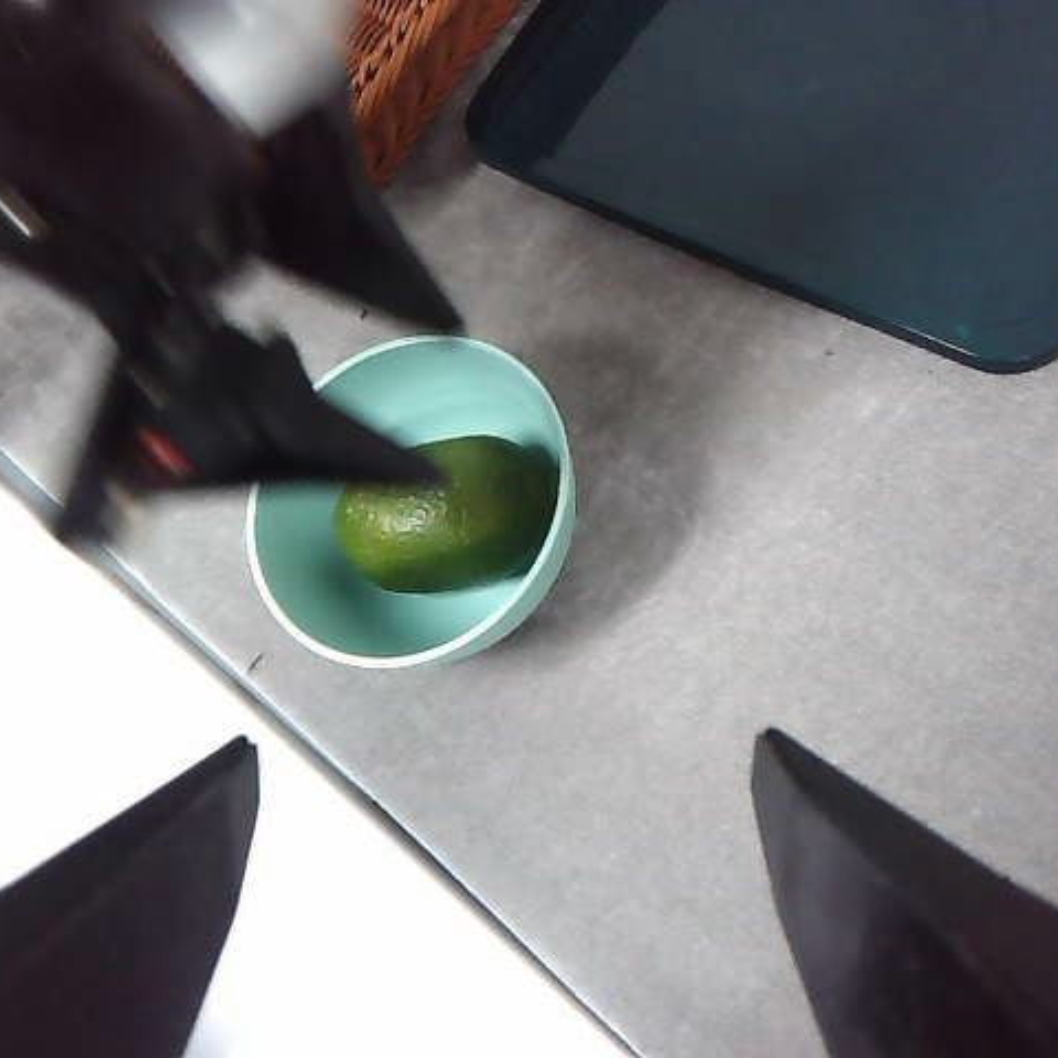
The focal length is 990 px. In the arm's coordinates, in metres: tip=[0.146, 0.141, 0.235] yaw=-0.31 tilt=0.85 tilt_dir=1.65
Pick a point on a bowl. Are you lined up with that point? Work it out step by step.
Bowl: at (314, 598)
Where the gripper would land if lowered vertically: (778, 880)
Gap right in the picture: about -0.145 m
Gap up in the picture: about 0.093 m
Picture right, in the arm's axes = (cos(yaw), sin(yaw)) = (cos(-0.31), sin(-0.31)) = (0.952, -0.305)
Picture up, in the arm's axes = (-sin(yaw), cos(yaw)) = (0.305, 0.952)
Move = gap right * picture right + gap up * picture up = -0.145 * (0.952, -0.305) + 0.093 * (0.305, 0.952) = (-0.110, 0.133) m
New position = tip + move = (0.146, 0.141) + (-0.110, 0.133) = (0.036, 0.274) m
Length of the move = sqrt((-0.110)^2 + 0.133^2) = 0.173 m
Lined up (within 0.02 m)? 0.173 >= 0.02, so no
